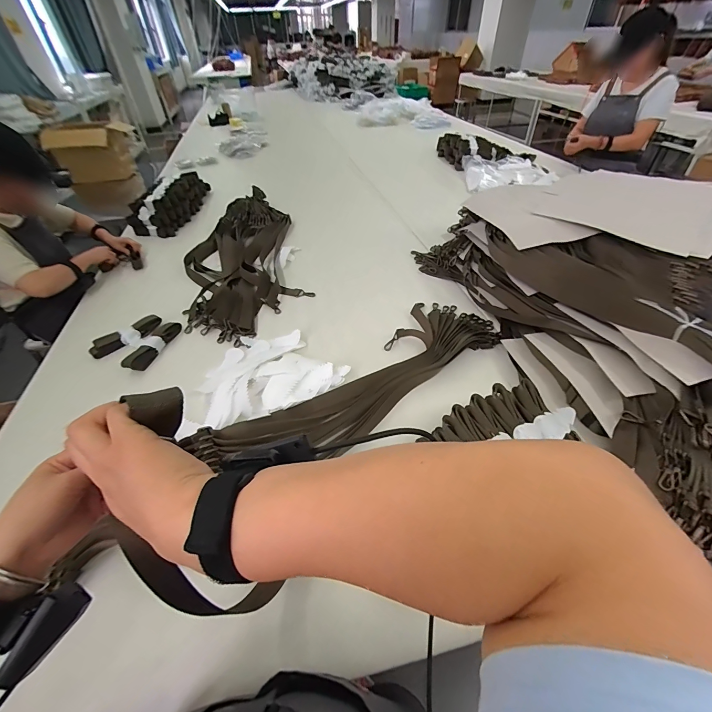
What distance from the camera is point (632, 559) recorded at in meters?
0.122

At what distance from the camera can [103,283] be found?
1207 mm

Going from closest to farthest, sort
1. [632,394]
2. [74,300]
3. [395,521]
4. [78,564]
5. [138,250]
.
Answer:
[395,521]
[78,564]
[632,394]
[74,300]
[138,250]

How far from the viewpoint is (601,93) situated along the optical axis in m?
1.861

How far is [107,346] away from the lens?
0.943 meters

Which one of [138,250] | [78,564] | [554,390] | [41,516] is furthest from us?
[138,250]

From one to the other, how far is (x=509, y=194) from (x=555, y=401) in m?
0.670

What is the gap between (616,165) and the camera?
1.891 meters

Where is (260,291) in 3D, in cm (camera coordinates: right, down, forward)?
(-31.6, -21.3, 112.1)

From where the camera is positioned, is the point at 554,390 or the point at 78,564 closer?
the point at 78,564

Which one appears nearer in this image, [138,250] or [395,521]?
[395,521]

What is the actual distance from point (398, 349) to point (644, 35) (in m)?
2.038

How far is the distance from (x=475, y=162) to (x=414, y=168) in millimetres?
398

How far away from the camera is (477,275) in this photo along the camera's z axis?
41.73 inches

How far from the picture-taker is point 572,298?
2.668 feet

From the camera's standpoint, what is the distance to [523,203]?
101.2cm

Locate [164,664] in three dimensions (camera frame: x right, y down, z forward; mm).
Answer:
(-264, 425, 466)

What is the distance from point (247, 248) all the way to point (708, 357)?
1318mm

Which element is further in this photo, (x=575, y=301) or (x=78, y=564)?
(x=575, y=301)

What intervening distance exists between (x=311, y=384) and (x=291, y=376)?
56 mm

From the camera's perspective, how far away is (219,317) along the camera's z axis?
3.335 feet

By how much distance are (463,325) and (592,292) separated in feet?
0.991

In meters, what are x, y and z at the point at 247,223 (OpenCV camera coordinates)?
(-0.477, -0.578, 1.481)
